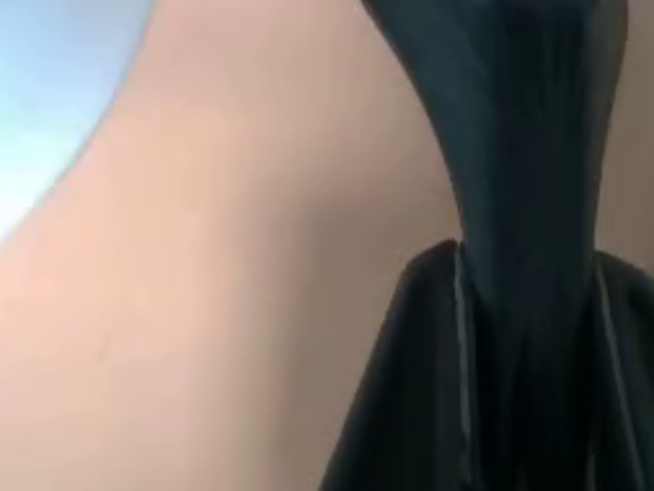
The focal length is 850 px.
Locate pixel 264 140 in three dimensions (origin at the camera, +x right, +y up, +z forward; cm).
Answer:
(-1.4, 2.5, 21.2)

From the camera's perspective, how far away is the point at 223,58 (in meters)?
0.22

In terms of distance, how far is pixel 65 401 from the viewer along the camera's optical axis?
0.20 meters

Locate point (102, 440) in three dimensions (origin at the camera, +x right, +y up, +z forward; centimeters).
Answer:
(-5.0, -4.5, 19.9)

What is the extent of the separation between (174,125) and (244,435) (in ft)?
0.26

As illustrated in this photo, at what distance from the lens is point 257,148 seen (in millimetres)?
212

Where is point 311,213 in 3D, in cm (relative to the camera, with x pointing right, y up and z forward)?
(-0.3, 0.7, 20.4)

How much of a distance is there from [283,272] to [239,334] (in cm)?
1.8

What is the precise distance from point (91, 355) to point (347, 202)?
6.9 centimetres

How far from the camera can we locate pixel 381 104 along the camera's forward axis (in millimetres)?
211

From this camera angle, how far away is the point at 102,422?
20.0 centimetres

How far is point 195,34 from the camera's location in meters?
0.22

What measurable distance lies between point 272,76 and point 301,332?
0.07 meters

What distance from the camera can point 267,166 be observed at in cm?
21.0

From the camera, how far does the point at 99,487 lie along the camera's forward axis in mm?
196

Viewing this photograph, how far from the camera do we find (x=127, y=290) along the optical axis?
208 mm

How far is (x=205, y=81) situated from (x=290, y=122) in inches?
0.97
